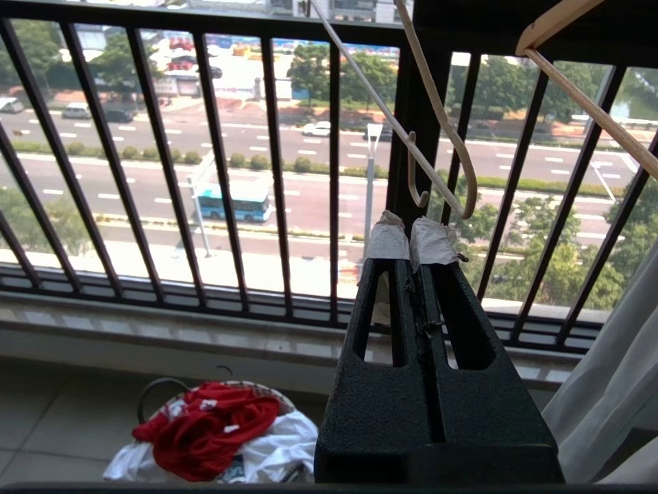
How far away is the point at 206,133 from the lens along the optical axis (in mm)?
981

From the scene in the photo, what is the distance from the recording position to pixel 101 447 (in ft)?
4.443

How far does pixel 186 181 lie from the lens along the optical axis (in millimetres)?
1077

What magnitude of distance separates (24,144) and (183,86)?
45.9 centimetres

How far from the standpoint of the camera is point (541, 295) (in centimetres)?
114.0

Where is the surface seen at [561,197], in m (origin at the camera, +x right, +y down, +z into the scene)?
(0.508, -0.107, 0.931)

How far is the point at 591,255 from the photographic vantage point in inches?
40.31

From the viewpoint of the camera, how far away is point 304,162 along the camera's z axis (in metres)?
0.992

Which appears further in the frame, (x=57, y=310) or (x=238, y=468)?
(x=57, y=310)

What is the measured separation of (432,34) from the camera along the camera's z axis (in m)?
0.733

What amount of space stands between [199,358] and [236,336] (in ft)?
0.469

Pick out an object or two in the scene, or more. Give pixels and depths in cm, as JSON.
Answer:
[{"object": "garment", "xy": [208, 426], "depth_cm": 95.4}]

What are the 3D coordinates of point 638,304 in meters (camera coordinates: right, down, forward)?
(0.427, 0.080, 0.576)

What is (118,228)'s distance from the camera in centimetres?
122.5

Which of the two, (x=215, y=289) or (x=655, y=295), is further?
(x=215, y=289)

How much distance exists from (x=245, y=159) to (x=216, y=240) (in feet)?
0.897

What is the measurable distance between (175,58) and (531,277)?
0.946 m

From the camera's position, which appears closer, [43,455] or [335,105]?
[335,105]
